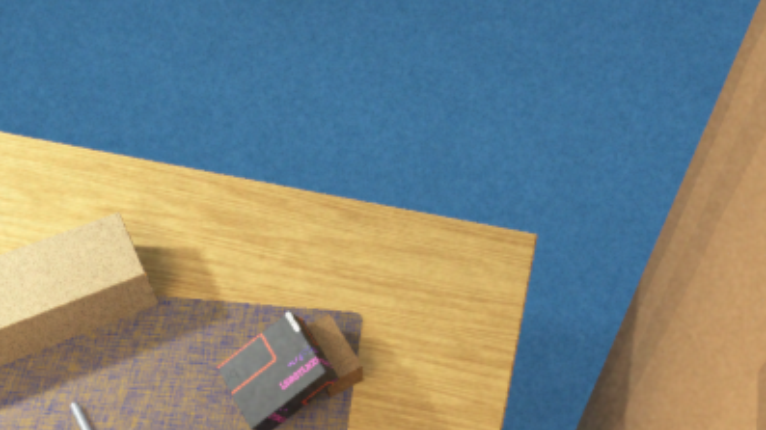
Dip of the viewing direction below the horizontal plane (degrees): 53
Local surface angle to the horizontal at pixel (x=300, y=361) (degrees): 25
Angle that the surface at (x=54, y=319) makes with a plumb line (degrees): 1
